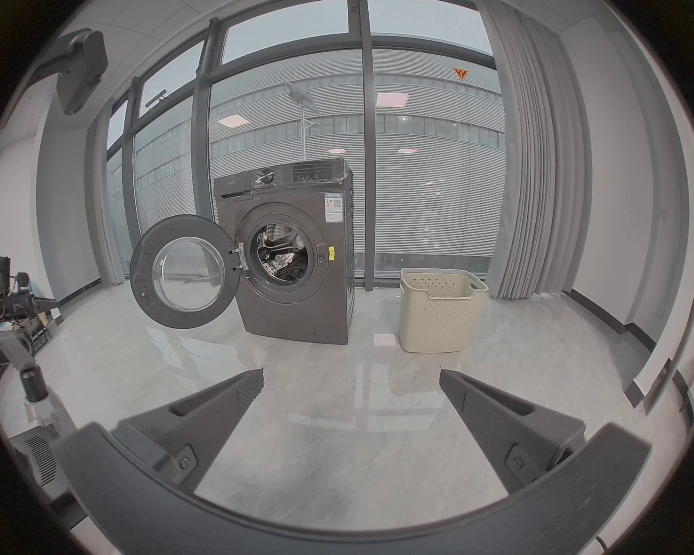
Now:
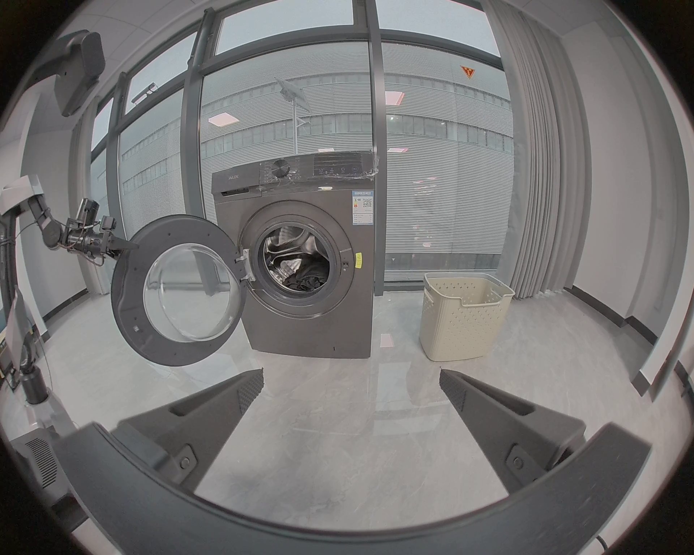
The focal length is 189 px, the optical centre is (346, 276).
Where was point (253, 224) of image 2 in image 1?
[246, 222]
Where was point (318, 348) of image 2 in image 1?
[301, 333]
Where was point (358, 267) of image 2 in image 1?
[331, 259]
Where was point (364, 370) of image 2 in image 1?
[340, 354]
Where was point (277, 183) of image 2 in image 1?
[264, 188]
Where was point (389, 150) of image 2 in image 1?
[380, 153]
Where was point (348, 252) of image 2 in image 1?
[323, 245]
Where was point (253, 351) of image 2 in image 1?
[247, 333]
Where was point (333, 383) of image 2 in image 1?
[310, 364]
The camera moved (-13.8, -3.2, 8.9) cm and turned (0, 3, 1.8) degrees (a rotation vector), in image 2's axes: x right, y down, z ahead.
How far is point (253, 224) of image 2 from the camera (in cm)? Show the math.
Match in image 1: (246, 222)
Lens distortion: too large to triangulate
Depth ≈ 61.3 cm
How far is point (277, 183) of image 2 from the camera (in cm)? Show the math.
Match in image 1: (264, 188)
Lens distortion: too large to triangulate
Depth ≈ 54.3 cm
